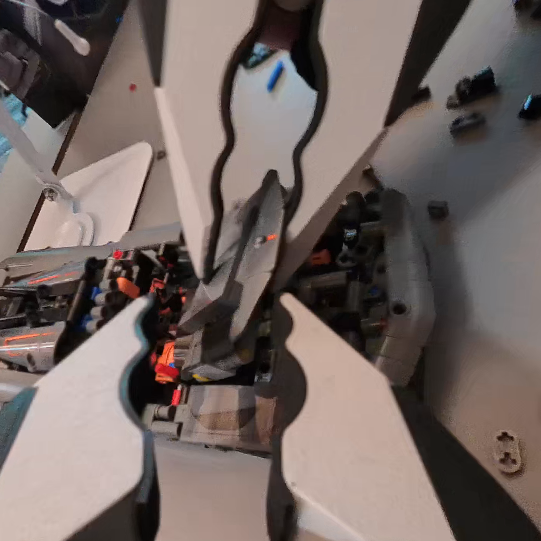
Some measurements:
Operator: Estimate the camera's range to the spot at <498, 521>. (Unit: millimeters)
Robot: 65 mm
Operator: Give an estimate of the distance between the small grey plate at <508, 452> and the panel at <252, 235>. (Unit: millimeters)
Robot: 119 mm
Operator: From the camera, how far is the panel at <252, 235>, in millimeters?
Robot: 155 mm
Operator: Okay, how far behind the spot at <225, 21> does the grey lego car at <405, 273> sit, in millimeters?
Robot: 40 mm
Operator: Of the small grey plate at <508, 452> and the white table at <530, 218>, which lies nearer to the camera?
Robot: the small grey plate
Operator: Would you say the spot at <379, 248> sits under 300 mm away from the camera?
Robot: yes
